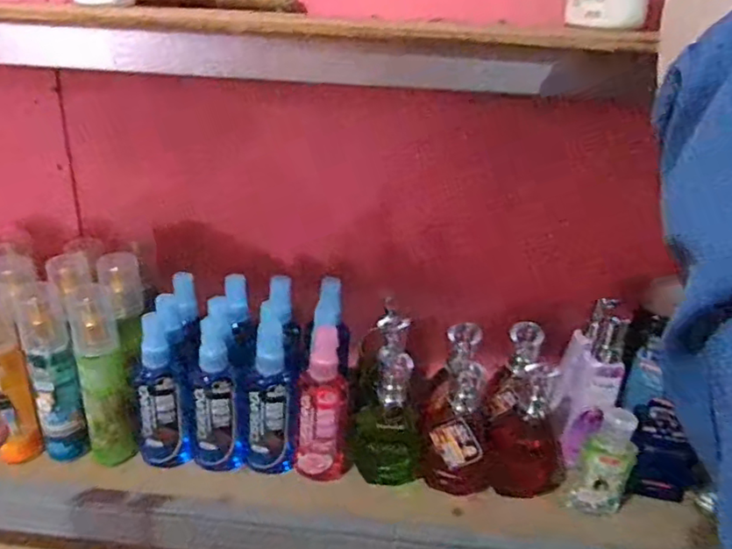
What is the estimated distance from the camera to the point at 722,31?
10.08 inches

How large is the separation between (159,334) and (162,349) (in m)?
0.013

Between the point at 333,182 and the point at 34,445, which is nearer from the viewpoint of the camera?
the point at 34,445

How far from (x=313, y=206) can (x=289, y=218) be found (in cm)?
2.9

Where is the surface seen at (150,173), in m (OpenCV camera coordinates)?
(-0.225, -0.105, 0.606)

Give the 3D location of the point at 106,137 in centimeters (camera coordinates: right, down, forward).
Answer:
(-26.1, -13.8, 58.3)

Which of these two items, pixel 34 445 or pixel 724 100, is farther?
pixel 34 445

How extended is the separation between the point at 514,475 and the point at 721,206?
33.6cm

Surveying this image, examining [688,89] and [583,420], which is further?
[583,420]

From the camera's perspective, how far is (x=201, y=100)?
58.2 cm

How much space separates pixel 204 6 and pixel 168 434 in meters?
0.369

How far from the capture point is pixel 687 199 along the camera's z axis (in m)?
0.268

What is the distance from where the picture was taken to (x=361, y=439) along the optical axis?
1.684ft

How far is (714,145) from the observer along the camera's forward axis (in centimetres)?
26.1

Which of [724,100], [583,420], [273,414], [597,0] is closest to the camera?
[724,100]

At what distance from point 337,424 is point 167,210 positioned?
29.6 cm

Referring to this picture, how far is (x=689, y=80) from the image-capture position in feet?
0.865

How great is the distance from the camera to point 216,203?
62.1cm

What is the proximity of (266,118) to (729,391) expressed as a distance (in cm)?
44.6

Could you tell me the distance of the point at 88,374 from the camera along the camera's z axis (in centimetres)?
46.4

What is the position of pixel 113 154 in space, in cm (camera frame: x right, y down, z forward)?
(-25.8, -12.2, 59.2)

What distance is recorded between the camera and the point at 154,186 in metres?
0.612

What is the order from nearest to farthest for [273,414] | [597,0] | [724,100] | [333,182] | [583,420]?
[724,100] → [597,0] → [273,414] → [583,420] → [333,182]
